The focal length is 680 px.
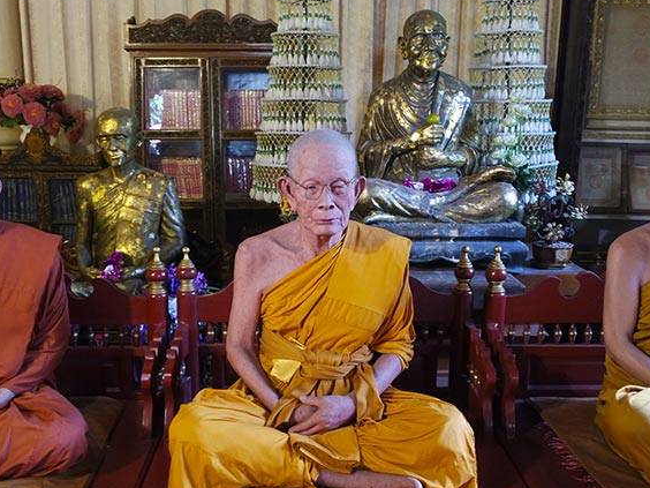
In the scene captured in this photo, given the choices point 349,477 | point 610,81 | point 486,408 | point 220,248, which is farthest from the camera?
point 610,81

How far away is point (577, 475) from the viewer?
2.25 m

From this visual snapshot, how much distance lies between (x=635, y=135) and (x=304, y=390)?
450 centimetres

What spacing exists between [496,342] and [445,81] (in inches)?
114

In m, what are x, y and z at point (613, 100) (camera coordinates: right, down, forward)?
(2.33, -1.15, 5.64)

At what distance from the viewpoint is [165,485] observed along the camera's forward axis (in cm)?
217

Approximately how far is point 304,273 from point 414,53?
298 centimetres

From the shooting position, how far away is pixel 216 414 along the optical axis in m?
2.07

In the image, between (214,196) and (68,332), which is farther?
(214,196)

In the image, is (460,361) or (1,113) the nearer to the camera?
(460,361)

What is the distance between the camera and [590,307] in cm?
269

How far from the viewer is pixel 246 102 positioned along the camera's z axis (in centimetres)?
543

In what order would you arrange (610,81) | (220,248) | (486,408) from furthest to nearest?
(610,81), (220,248), (486,408)

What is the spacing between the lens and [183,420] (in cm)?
204

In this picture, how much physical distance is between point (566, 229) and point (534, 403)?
2159 mm

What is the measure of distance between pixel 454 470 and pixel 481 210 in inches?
103

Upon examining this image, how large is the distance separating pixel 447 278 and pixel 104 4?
385 cm

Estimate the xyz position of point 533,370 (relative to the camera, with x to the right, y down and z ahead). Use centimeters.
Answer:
(85, 52, 279)

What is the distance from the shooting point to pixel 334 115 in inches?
178

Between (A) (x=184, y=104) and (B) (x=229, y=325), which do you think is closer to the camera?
(B) (x=229, y=325)

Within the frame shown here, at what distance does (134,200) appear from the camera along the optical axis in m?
3.77

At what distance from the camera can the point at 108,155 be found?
370cm

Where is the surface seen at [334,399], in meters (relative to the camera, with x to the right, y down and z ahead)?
(0.03, 0.49, 2.12)
